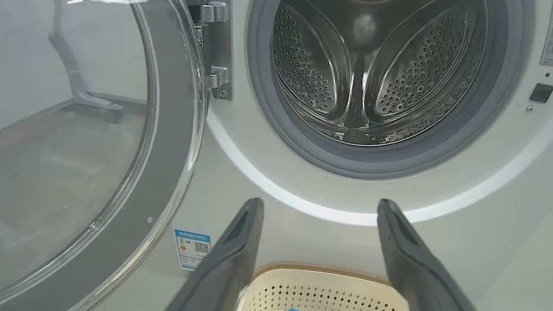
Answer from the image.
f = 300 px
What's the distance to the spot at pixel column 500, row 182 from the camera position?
Approx. 38.3 cm
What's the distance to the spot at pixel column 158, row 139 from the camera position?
Approx. 28.9 cm
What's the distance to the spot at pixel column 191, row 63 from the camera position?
Approx. 23.4 cm
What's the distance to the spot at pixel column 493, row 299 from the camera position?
Approx. 60.0 cm
